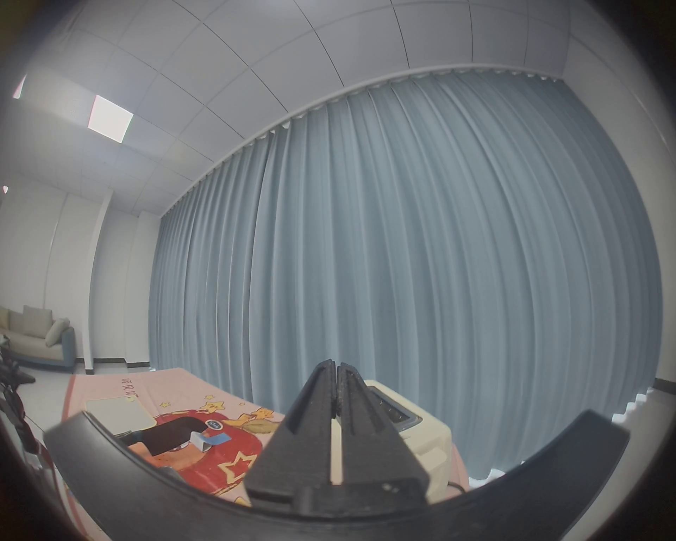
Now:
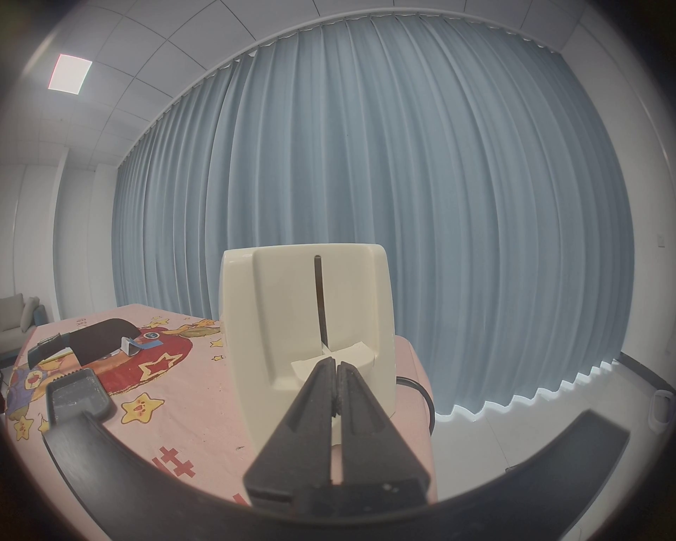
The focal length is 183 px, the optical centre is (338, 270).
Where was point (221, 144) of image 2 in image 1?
[265, 218]
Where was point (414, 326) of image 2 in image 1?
[453, 402]
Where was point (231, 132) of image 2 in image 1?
[274, 208]
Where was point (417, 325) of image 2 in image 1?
[456, 402]
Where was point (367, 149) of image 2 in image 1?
[406, 233]
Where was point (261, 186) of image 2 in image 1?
[305, 266]
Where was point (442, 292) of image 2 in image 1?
[481, 369]
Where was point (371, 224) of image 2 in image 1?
[412, 307]
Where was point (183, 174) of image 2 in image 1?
[227, 240]
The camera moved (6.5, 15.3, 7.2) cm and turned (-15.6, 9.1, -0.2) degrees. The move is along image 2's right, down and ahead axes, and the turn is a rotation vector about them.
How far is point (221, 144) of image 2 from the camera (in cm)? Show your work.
In image 1: (265, 218)
Lens distortion: too large to triangulate
Depth by eye ≈ 95.7 cm
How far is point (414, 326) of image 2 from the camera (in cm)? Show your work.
In image 1: (453, 402)
Lens distortion: too large to triangulate
Depth by eye ≈ 80.3 cm
